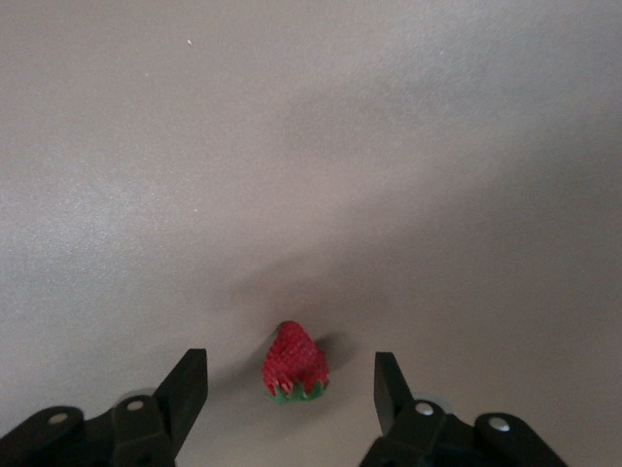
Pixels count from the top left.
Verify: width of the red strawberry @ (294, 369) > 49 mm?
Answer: no
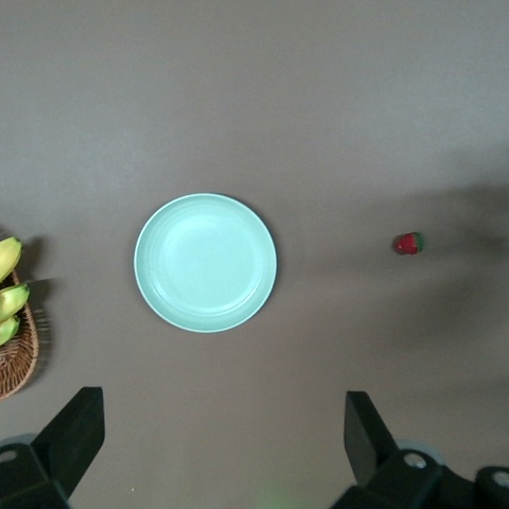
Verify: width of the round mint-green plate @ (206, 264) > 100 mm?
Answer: yes
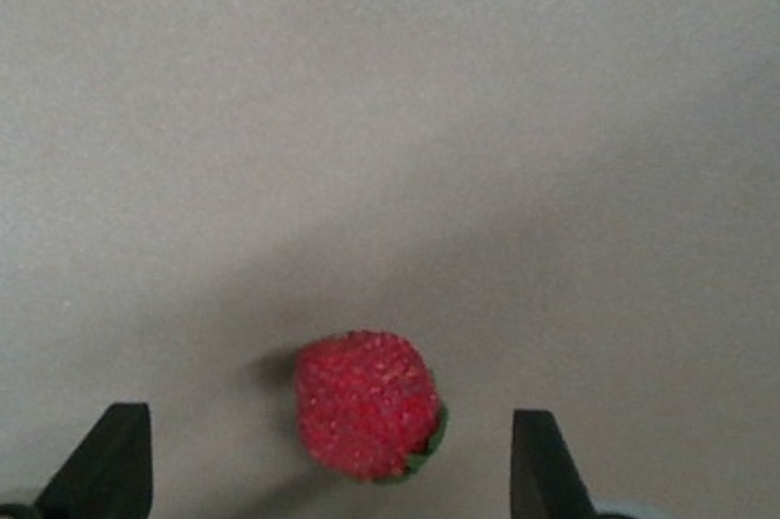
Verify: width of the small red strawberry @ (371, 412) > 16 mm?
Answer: yes
